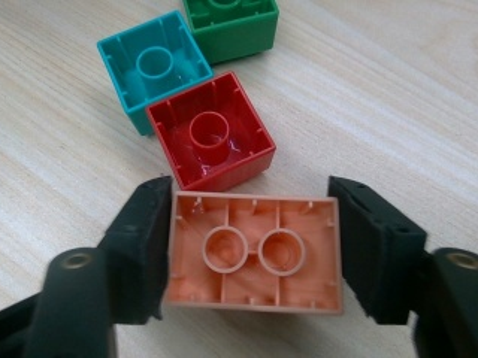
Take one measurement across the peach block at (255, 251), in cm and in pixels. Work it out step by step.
Physical span ≈ 2.5 cm
Endpoints: (253, 306), (258, 197)
Span in the image = √((258 − 253)² + (306 − 197)²) = 109 px
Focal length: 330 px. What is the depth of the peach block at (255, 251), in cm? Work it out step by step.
Distance from the camera = focal length × physical span / span in the image = 330 × 2.5 / 109 = 7.6 cm
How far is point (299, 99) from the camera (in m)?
0.130
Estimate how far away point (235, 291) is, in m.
0.076
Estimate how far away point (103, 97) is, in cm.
13.3
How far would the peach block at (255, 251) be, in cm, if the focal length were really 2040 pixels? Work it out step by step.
Distance from the camera = focal length × physical span / span in the image = 2040 × 2.5 / 109 = 46.8 cm
